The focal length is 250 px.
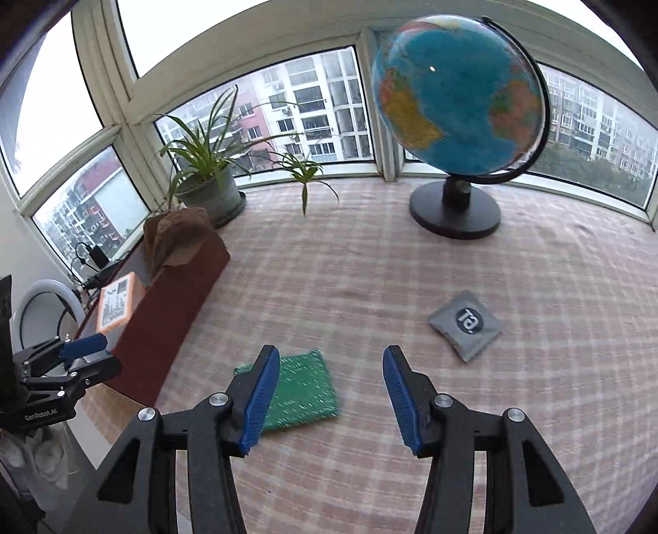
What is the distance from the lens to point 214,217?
0.531m

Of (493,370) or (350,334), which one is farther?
(350,334)

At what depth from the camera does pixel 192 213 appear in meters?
0.341

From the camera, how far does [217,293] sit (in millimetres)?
400

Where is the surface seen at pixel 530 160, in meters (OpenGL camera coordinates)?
(0.262, 0.147, -0.234)

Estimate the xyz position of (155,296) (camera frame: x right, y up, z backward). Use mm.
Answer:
(-243, -37, -296)

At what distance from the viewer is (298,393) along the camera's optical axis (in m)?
0.244

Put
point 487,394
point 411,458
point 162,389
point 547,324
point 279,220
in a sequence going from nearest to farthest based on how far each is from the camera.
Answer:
point 411,458 < point 487,394 < point 547,324 < point 162,389 < point 279,220

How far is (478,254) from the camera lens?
0.341 metres

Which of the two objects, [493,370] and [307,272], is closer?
[493,370]

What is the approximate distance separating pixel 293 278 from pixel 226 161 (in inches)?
12.77

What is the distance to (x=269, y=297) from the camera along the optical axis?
0.368m

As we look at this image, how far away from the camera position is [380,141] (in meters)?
0.481

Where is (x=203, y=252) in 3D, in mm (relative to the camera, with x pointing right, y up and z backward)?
(-208, 27, -387)

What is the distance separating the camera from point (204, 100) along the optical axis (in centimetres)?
50.7

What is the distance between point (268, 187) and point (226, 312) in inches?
15.14

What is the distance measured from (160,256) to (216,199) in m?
0.235

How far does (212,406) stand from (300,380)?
20.2 cm

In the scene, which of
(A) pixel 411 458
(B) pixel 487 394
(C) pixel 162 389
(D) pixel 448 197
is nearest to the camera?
(A) pixel 411 458

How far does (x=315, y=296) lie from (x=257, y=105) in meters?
0.487

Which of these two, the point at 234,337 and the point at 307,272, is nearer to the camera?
the point at 234,337

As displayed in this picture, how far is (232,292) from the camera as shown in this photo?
0.393 metres

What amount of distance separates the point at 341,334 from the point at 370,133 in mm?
446
